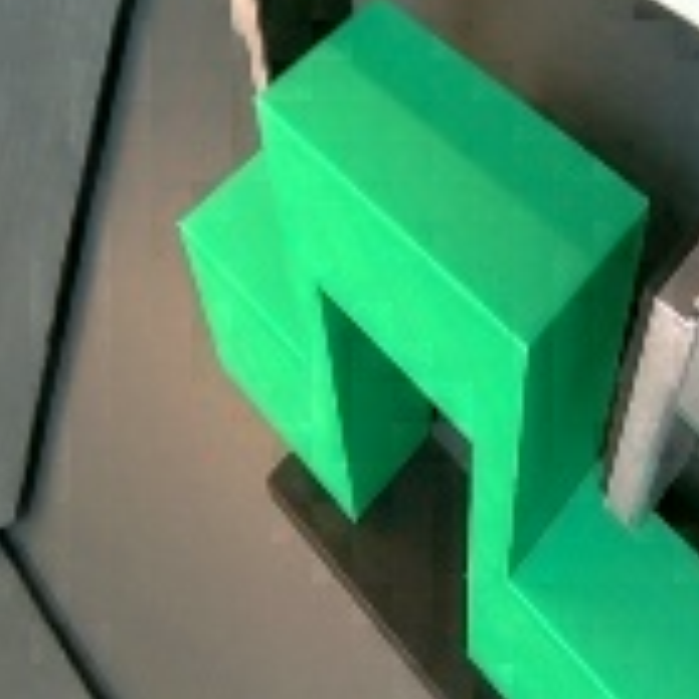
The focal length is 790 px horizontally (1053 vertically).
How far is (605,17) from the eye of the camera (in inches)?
7.68

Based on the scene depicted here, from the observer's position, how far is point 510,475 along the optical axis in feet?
0.424

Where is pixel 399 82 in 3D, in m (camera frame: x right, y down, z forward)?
(0.009, -0.034, 0.138)

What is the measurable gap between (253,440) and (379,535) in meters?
0.083

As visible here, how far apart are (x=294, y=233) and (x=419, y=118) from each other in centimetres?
3.2

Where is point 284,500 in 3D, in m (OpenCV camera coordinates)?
(-0.018, 0.032, 0.218)

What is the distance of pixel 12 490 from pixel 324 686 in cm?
17.9

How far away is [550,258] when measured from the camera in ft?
0.379

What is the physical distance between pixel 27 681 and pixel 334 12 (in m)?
0.284

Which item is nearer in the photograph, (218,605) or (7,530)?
(218,605)

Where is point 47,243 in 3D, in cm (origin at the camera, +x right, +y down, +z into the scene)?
(-11.9, -3.1, 32.9)

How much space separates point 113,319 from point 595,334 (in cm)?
24.2

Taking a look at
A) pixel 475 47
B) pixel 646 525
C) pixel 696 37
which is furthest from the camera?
pixel 475 47

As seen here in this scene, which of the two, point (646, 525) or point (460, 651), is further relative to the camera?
point (460, 651)

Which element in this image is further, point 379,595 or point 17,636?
point 17,636

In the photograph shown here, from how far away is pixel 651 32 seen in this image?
7.39 inches

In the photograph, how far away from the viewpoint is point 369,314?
144 mm

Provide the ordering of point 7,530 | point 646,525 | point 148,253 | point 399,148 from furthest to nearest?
1. point 7,530
2. point 148,253
3. point 646,525
4. point 399,148

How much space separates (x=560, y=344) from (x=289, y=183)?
0.180ft

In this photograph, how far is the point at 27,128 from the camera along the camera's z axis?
31.5 centimetres

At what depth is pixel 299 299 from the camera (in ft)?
0.547

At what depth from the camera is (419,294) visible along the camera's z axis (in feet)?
0.413

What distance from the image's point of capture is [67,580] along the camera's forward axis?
14.08 inches
